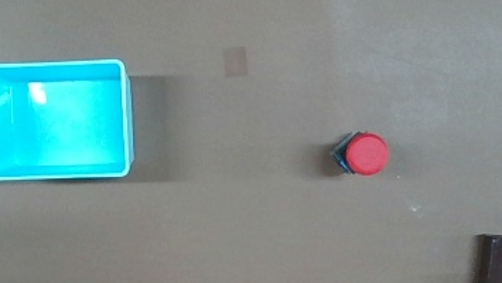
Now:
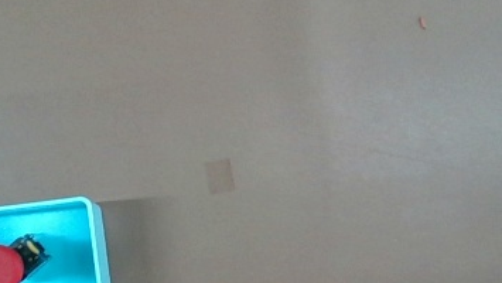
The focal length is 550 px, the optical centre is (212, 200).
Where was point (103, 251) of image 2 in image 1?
[130, 113]
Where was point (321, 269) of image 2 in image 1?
[316, 151]
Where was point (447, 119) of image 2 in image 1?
[440, 28]
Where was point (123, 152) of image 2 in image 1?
[153, 33]
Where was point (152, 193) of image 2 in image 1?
[175, 71]
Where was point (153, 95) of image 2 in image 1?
out of view
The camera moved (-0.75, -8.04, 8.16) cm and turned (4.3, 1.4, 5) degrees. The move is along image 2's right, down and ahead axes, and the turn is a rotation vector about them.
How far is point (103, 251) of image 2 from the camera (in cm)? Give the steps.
In image 1: (130, 113)
Lens distortion: small
Corrected for the turn = (130, 113) rotated by (-4.3, -1.4, -5) degrees = (112, 163)
Parallax in y = 163 - 251 = -88 px
Pixels from centre = 163 - 200 = -37 px
Depth = (focal length × move down - pixels from centre × move ahead) / parallax = (550 × (-8.04) - (-37) × 8.16) / (-88) = (-4422 - (-301.92)) / (-88) = -4120.08 / (-88) = 46.8 cm
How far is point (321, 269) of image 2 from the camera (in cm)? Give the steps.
In image 1: (316, 151)
Lens distortion: small
Corrected for the turn = (316, 151) rotated by (-4.3, -1.4, -5) degrees = (299, 184)
Parallax in y = 184 - 269 = -85 px
Pixels from centre = 184 - 200 = -16 px
Depth = (focal length × move down - pixels from centre × move ahead) / parallax = (550 × (-8.04) - (-16) × 8.16) / (-85) = (-4422 - (-130.56)) / (-85) = -4291.44 / (-85) = 50.5 cm
